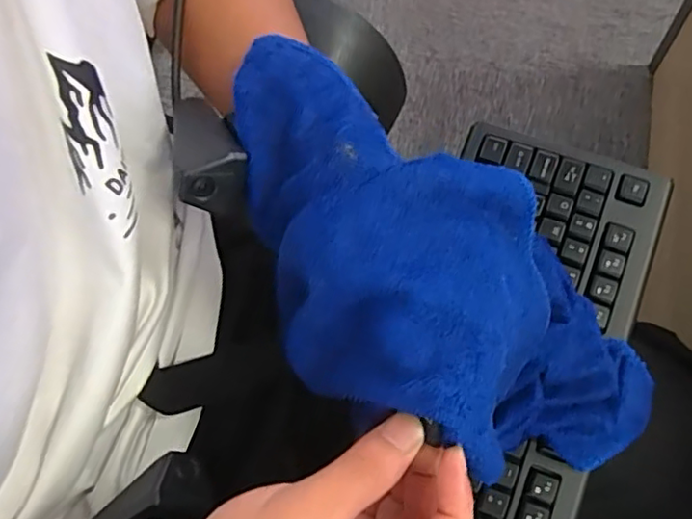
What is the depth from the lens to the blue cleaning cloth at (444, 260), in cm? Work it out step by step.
Opposite edges: (238, 137), (654, 389)
Real size parallel to the image plane ≈ 25.5 cm
Apparent size = √((654 − 238)² + (389 − 137)²) = 486 px
Focal length ≈ 610 px
Distance = focal length × real size ÷ apparent size = 610 × 25.5 ÷ 486 = 32.0 cm
